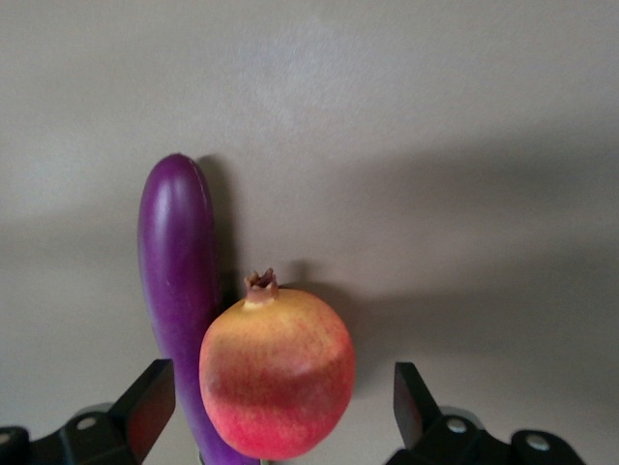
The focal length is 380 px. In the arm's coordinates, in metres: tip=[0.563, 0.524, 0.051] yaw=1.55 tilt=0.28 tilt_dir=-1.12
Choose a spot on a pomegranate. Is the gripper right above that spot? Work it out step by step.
Pomegranate: at (278, 354)
Where the gripper would land: (287, 370)
Error right in the picture: about -0.002 m
Error up in the picture: about 0.011 m
Picture right, in the arm's axes = (cos(yaw), sin(yaw)) = (cos(1.55), sin(1.55)) = (0.021, 1.000)
Picture up, in the arm's axes = (-sin(yaw), cos(yaw)) = (-1.000, 0.021)
Move = error right * picture right + error up * picture up = -0.002 * (0.021, 1.000) + 0.011 * (-1.000, 0.021) = (-0.011, -0.002) m
Goal = tip + move = (0.563, 0.524) + (-0.011, -0.002) = (0.552, 0.522) m
Length of the move = sqrt((-0.011)^2 + (-0.002)^2) = 0.011 m
Lined up (within 0.02 m)? 0.011 < 0.02, so yes
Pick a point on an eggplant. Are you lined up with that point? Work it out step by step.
Eggplant: at (179, 275)
Where the gripper would land: (287, 370)
Error right in the picture: about -0.062 m
Error up in the picture: about 0.033 m
Picture right, in the arm's axes = (cos(yaw), sin(yaw)) = (cos(1.55), sin(1.55)) = (0.021, 1.000)
Picture up, in the arm's axes = (-sin(yaw), cos(yaw)) = (-1.000, 0.021)
Move = error right * picture right + error up * picture up = -0.062 * (0.021, 1.000) + 0.033 * (-1.000, 0.021) = (-0.034, -0.061) m
Goal = tip + move = (0.563, 0.524) + (-0.034, -0.061) = (0.529, 0.463) m
Length of the move = sqrt((-0.034)^2 + (-0.061)^2) = 0.070 m
Lined up (within 0.02 m)? 0.070 >= 0.02, so no
